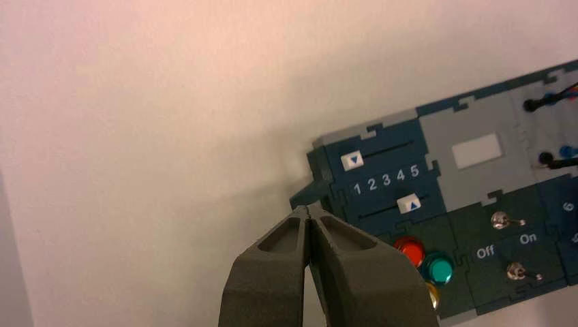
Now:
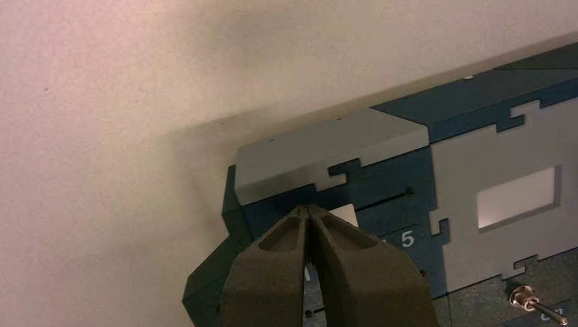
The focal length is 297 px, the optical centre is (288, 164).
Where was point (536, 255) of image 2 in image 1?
[501, 190]
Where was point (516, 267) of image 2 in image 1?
[490, 197]
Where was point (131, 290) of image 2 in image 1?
[237, 240]
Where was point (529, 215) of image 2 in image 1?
[488, 161]
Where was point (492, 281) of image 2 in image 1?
[476, 206]
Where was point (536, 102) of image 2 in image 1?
[473, 96]
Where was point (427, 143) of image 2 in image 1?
[416, 116]
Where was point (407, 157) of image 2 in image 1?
[407, 123]
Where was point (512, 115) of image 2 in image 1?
[461, 103]
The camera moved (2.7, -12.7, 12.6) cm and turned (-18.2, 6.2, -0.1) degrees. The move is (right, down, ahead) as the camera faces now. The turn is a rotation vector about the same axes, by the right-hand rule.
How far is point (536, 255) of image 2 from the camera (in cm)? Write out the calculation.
Match in image 1: (501, 190)
Lens distortion: small
Corrected for the turn = (501, 190) rotated by (18.2, -6.2, 0.1) degrees = (460, 96)
Parallax in y = 96 − 255 = -159 px
Pixels from centre = 96 − 164 = -68 px
Depth = (focal length × move down − pixels from centre × move ahead) / parallax = (297 × (-12.7) − (-68) × 12.6) / (-159) = (-3771.9 − (-856.8)) / (-159) = -2915.1 / (-159) = 18.3 cm
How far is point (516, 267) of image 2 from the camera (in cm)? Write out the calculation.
Match in image 1: (490, 197)
Lens distortion: small
Corrected for the turn = (490, 197) rotated by (18.2, -6.2, 0.1) degrees = (449, 103)
Parallax in y = 103 − 267 = -164 px
Pixels from centre = 103 − 164 = -61 px
Depth = (focal length × move down − pixels from centre × move ahead) / parallax = (297 × (-12.7) − (-61) × 12.6) / (-164) = (-3771.9 − (-768.6)) / (-164) = -3003.3 / (-164) = 18.3 cm
